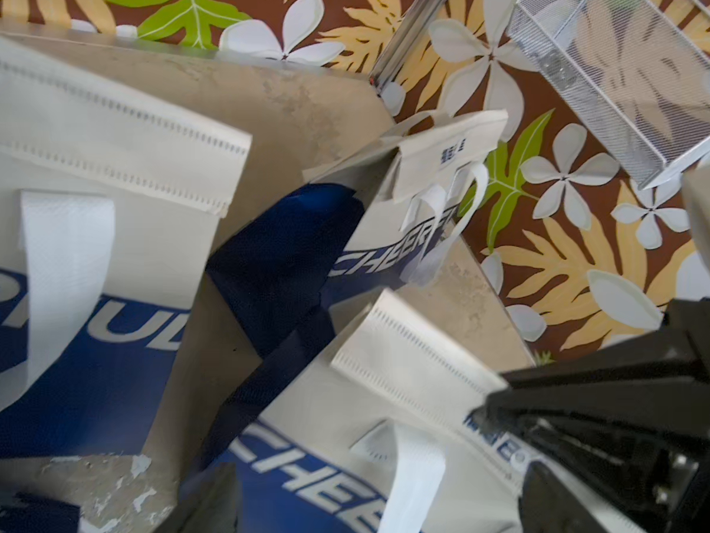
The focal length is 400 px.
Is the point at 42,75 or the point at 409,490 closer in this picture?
the point at 42,75

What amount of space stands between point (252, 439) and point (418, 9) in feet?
2.474

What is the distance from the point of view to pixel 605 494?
154mm

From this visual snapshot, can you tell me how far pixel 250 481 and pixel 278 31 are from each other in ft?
2.037

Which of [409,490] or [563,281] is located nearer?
[409,490]

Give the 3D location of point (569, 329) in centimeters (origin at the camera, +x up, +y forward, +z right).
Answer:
(-10.0, 64.8, 36.6)

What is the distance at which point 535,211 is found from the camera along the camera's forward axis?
25.65 inches

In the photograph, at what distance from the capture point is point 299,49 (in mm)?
683

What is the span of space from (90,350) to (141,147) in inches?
4.16

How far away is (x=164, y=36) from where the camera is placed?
553 mm

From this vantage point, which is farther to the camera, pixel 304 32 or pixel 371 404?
pixel 304 32

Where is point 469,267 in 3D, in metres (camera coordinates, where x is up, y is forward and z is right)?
(-0.001, 0.661, 0.196)

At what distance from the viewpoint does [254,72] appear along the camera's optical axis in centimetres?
59.9

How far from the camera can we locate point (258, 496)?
20.9cm

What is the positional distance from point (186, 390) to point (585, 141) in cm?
60.5

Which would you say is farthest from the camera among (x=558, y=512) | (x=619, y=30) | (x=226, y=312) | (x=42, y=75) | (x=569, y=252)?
(x=569, y=252)

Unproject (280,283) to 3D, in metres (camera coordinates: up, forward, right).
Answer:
(-0.015, 0.373, -0.068)

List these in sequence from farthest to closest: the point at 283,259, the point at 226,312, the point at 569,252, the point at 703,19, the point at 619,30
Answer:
the point at 569,252
the point at 619,30
the point at 703,19
the point at 226,312
the point at 283,259

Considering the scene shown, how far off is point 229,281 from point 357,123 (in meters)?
0.397

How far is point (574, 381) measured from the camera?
16.0 cm

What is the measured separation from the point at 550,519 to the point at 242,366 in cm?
34.4

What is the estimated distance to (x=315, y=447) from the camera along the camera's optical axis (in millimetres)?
190

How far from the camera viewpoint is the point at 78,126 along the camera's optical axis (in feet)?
0.441
